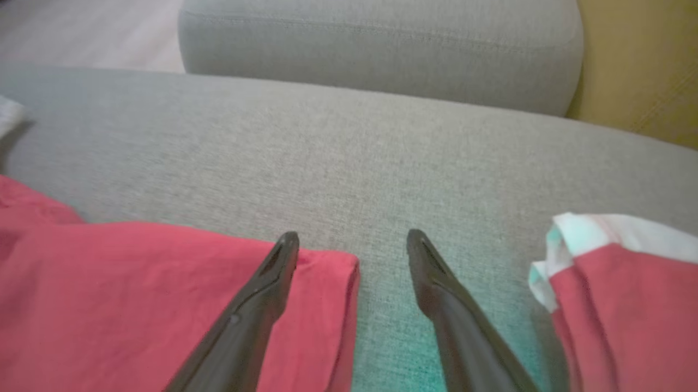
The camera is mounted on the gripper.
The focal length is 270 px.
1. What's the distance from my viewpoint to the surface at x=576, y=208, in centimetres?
14.6 cm
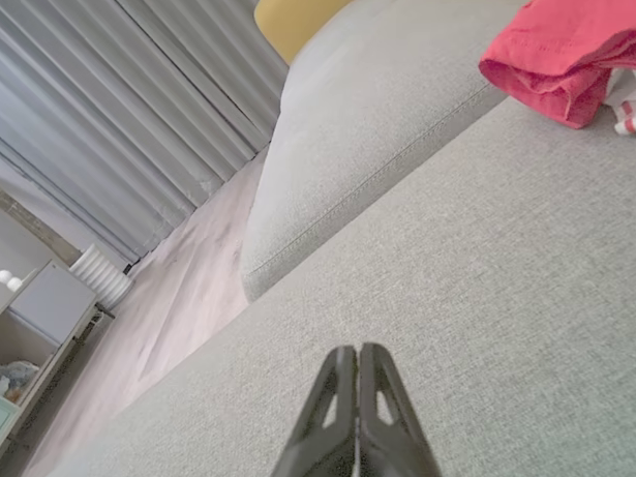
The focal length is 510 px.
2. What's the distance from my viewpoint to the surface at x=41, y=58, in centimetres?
365.3 cm
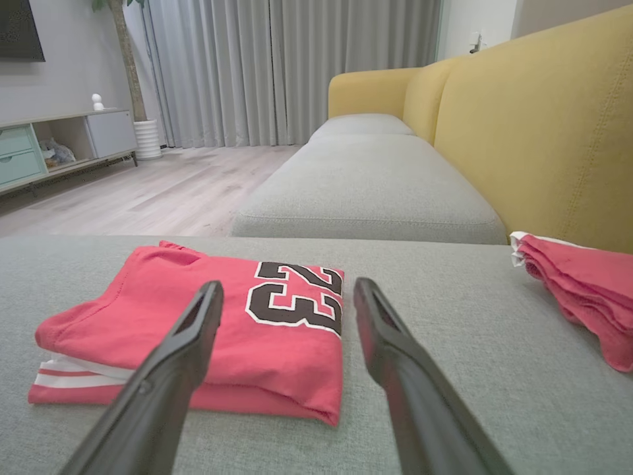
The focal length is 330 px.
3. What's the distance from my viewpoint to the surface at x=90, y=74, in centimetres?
269.9 cm
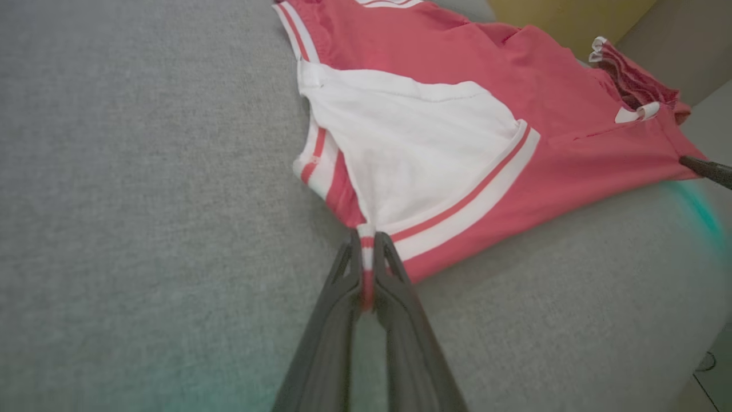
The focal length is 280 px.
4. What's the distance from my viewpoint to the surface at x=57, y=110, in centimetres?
10.9 cm
